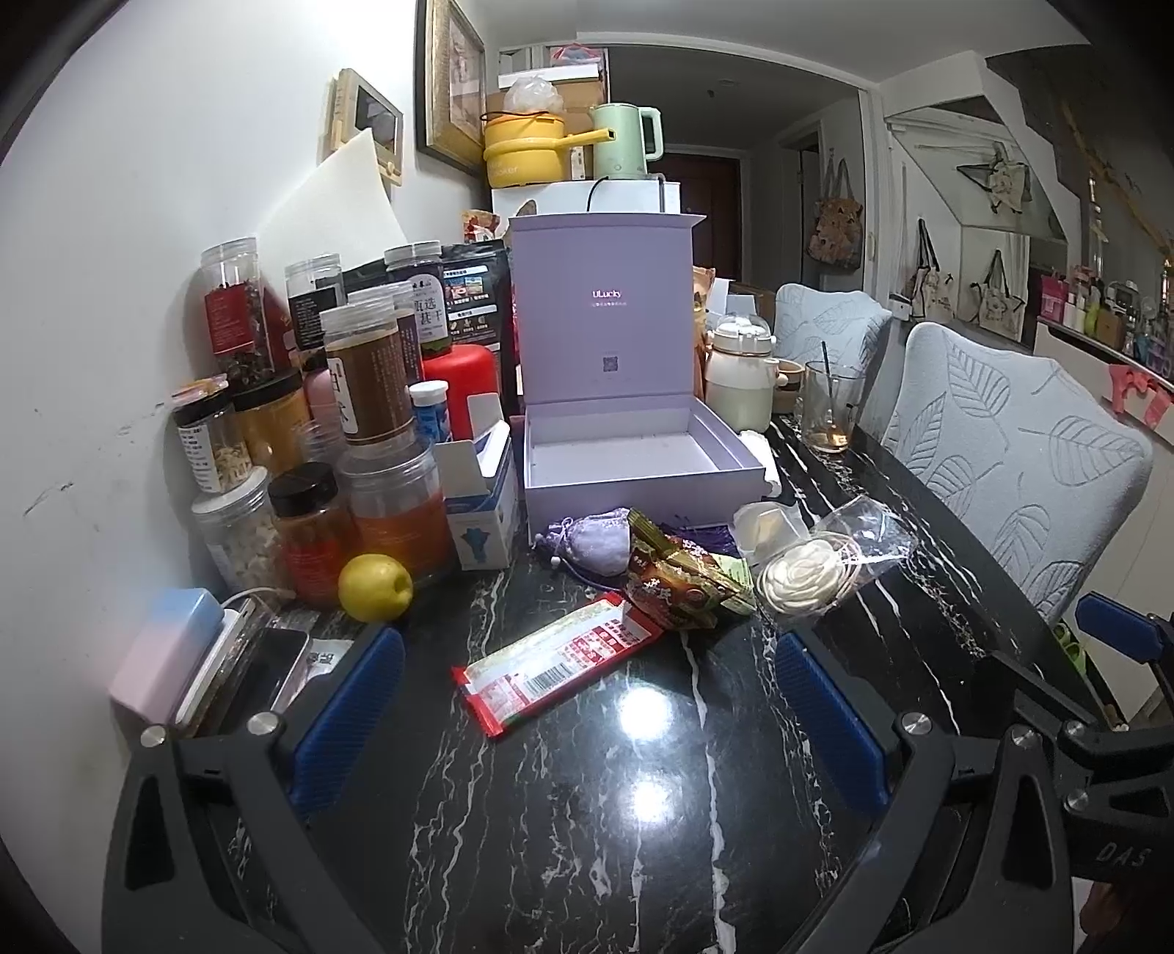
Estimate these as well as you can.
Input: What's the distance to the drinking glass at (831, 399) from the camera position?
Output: Roughly 507 mm from the viewpoint.
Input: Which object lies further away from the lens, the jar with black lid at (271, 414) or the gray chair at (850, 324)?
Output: That would be the gray chair.
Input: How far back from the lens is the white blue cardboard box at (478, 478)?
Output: Looks like 329 mm.
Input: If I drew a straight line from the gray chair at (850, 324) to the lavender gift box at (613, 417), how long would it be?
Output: roughly 569 mm
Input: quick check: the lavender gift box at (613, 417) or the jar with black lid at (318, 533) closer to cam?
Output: The jar with black lid is nearer the lens.
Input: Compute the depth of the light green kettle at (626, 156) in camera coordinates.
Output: Approximately 953 mm.
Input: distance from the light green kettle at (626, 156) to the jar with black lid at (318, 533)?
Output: I'd say 1186 mm.
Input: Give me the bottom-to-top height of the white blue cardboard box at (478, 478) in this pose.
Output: Its top is 108 mm up.
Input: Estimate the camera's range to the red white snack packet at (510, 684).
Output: 260 mm or so.
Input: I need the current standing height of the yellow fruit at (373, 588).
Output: It's 50 mm tall.
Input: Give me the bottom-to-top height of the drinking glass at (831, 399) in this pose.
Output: I'd say 106 mm.
